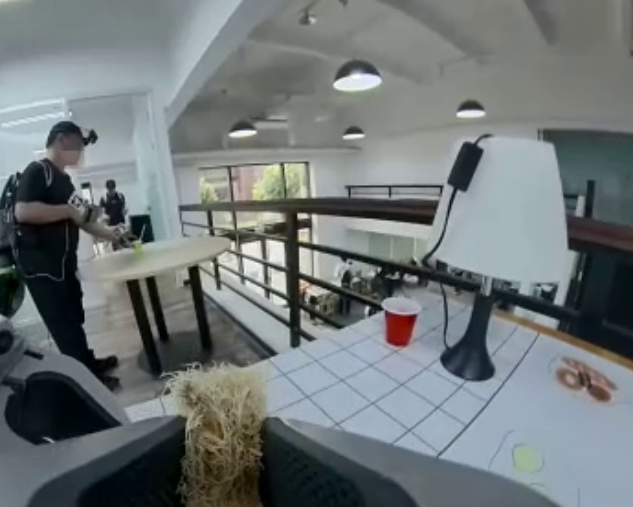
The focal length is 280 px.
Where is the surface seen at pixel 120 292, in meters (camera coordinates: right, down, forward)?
(-2.388, 0.452, 2.821)

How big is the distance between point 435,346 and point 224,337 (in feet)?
5.87

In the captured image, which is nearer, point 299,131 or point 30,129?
point 30,129

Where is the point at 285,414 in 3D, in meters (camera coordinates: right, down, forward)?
(-0.034, 0.227, 0.357)

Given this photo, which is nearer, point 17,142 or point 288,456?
point 288,456

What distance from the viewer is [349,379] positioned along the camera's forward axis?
0.44 m

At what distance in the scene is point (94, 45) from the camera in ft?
6.48

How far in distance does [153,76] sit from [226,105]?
2.55 metres

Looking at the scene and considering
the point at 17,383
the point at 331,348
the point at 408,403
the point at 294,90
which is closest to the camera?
the point at 17,383

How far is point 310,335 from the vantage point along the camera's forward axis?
5.496 feet

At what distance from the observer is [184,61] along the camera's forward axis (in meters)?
2.10

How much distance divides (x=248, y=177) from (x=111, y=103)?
339.7cm

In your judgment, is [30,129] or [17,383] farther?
[30,129]

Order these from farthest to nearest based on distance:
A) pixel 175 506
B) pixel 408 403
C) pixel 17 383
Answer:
pixel 408 403
pixel 17 383
pixel 175 506

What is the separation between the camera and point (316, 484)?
0.223ft

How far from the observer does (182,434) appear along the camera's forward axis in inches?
3.26

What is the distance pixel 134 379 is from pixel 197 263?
99.0 cm

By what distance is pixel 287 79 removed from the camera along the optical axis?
4.81 m

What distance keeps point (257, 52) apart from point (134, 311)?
13.701 feet

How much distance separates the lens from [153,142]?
2675mm

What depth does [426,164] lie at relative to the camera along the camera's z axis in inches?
231.75

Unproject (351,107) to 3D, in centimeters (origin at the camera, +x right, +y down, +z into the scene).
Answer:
(87.9, -320.4, 608.8)

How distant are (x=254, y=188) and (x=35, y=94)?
437.3 centimetres
